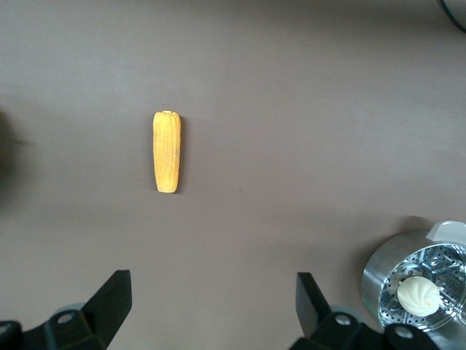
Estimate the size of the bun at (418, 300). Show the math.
True size ≈ 7.8 cm
Endpoints: (418, 276), (418, 316)
Size in pixels = 316 − 276 = 40 px
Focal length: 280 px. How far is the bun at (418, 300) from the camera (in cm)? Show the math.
Depth = focal length × true size / size in pixels = 280 × 7.8 / 40 = 54.6 cm
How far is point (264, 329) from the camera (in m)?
0.62
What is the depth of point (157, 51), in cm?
54.0
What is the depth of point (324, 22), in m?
0.53
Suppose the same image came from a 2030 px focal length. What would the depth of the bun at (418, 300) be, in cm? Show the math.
Depth = focal length × true size / size in pixels = 2030 × 7.8 / 40 = 395.9 cm
